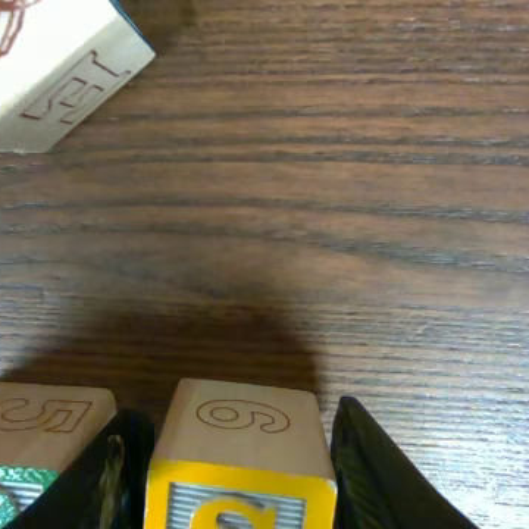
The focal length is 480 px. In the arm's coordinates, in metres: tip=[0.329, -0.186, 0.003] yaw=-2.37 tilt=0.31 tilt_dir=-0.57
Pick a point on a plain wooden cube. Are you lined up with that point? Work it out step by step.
Plain wooden cube: pixel (240, 463)
Going straight down, the gripper lands at: (221, 433)
Offset right in the image ≈ 0.005 m
Offset up in the image ≈ 0.005 m, after correcting for the viewing angle (in raw pixels, the point is below the landing spot)
Image right, in the arm's axes = (cos(yaw), sin(yaw)) = (cos(-2.37), sin(-2.37)) = (-0.717, -0.697)
Image up, in the arm's axes = (-sin(yaw), cos(yaw)) = (0.697, -0.717)
Move = offset right × image right + offset up × image up = 0.005 × (-0.717, -0.697) + 0.005 × (0.697, -0.717) = (0.000, -0.007) m
Target = tip + move = (0.329, -0.186) + (0.000, -0.007) = (0.329, -0.193) m
Distance to move = √(0.000² + (-0.007)²) = 0.007 m
Lined up (within 0.02 m)? 0.007 < 0.02, so yes
